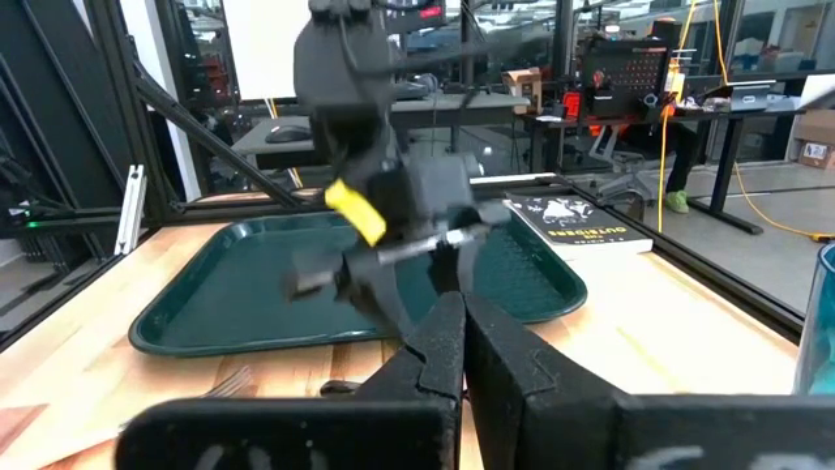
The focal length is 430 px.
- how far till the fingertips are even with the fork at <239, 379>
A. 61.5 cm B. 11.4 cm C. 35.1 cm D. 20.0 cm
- D
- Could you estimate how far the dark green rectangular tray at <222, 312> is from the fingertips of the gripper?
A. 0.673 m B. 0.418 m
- B
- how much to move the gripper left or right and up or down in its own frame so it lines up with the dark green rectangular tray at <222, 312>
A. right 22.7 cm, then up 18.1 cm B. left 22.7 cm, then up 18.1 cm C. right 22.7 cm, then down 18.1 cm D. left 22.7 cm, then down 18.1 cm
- D
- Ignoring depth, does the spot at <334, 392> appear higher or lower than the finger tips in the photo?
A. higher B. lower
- B
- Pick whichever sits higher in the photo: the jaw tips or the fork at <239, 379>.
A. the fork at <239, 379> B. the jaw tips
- B
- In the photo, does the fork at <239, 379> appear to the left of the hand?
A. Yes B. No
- A
